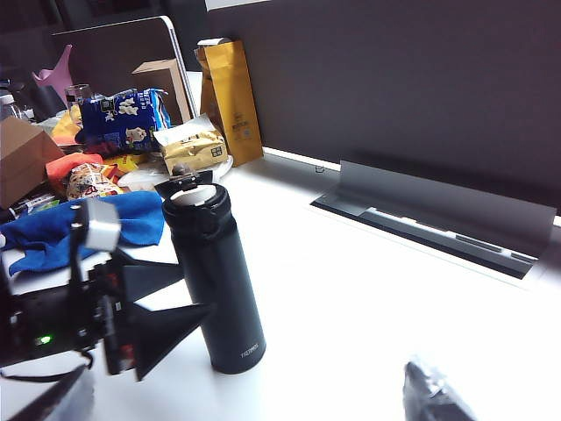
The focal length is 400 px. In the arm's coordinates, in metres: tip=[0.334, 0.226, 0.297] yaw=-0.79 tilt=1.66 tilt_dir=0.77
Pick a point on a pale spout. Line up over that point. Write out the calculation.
Pale spout: at (188, 196)
Spot straight below the gripper: below the image
Offset right in the image ~ -0.093 m
Offset up in the image ~ 0.253 m
Image right, in the arm's axes = (cos(yaw), sin(yaw)) = (cos(-0.79), sin(-0.79)) = (0.704, -0.710)
Image up, in the arm's axes = (-sin(yaw), cos(yaw)) = (0.710, 0.704)
Move = offset right * image right + offset up * image up = -0.093 * (0.704, -0.710) + 0.253 * (0.710, 0.704) = (0.114, 0.244) m
New position = tip + move = (0.334, 0.226) + (0.114, 0.244) = (0.448, 0.470) m
Distance to move = sqrt(0.114**2 + 0.244**2) = 0.269 m
Already lined up (within 0.02 m)? 0.269 >= 0.02, so no
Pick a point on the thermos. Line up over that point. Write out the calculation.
Thermos: at (217, 289)
Spot straight below the gripper: below the image
Offset right in the image ~ -0.084 m
Offset up in the image ~ 0.239 m
Image right, in the arm's axes = (cos(yaw), sin(yaw)) = (cos(-0.79), sin(-0.79)) = (0.704, -0.710)
Image up, in the arm's axes = (-sin(yaw), cos(yaw)) = (0.710, 0.704)
Move = offset right * image right + offset up * image up = -0.084 * (0.704, -0.710) + 0.239 * (0.710, 0.704) = (0.111, 0.228) m
New position = tip + move = (0.334, 0.226) + (0.111, 0.228) = (0.445, 0.454) m
Distance to move = sqrt(0.111**2 + 0.228**2) = 0.254 m
Already lined up (within 0.02 m)? 0.254 >= 0.02, so no
